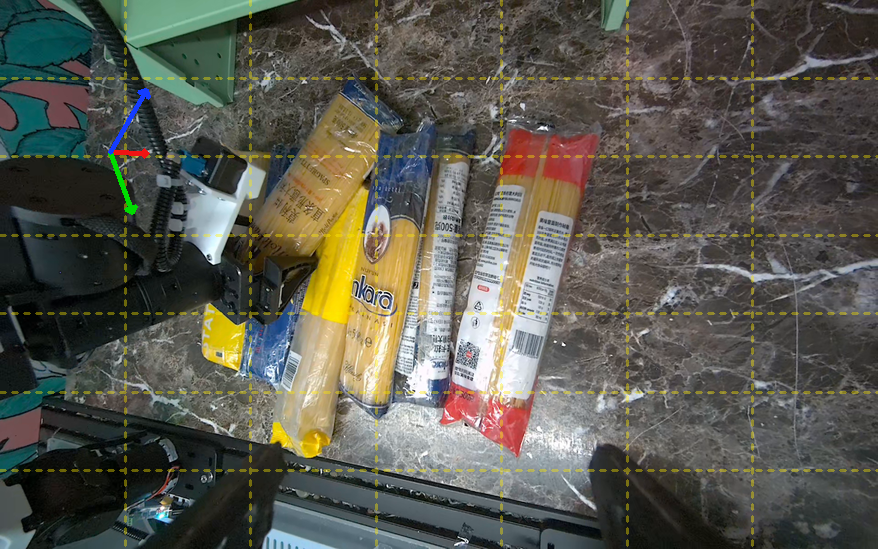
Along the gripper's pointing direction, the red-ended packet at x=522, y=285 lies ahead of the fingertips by 19.1 centimetres.
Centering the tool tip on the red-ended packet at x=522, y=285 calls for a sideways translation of 8.4 centimetres right.
